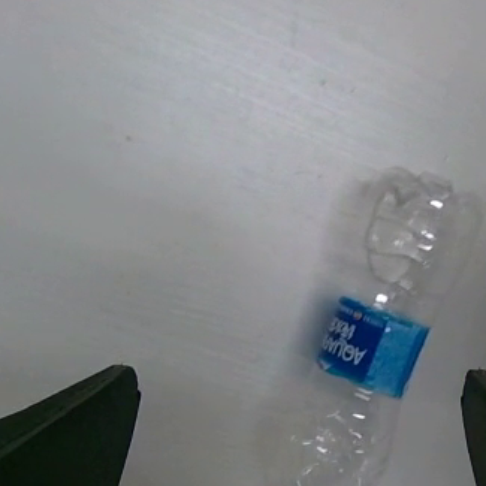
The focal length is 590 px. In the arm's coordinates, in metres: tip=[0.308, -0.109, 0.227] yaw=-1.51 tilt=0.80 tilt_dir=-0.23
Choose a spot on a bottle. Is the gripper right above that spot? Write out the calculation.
Bottle: pixel (423, 226)
Where the gripper would land: (212, 301)
Gap right in the image ~ 0.133 m
Gap up in the image ~ 0.045 m
Image right, in the arm's axes = (cos(yaw), sin(yaw)) = (cos(-1.51), sin(-1.51)) = (0.061, -0.998)
Image up, in the arm's axes = (-sin(yaw), cos(yaw)) = (0.998, 0.061)
Move = gap right * image right + gap up * image up = 0.133 * (0.061, -0.998) + 0.045 * (0.998, 0.061) = (0.053, -0.130) m
New position = tip + move = (0.308, -0.109) + (0.053, -0.130) = (0.361, -0.239) m
Length of the move = sqrt(0.053**2 + (-0.130)**2) = 0.140 m
Lined up (within 0.02 m)? 0.140 >= 0.02, so no
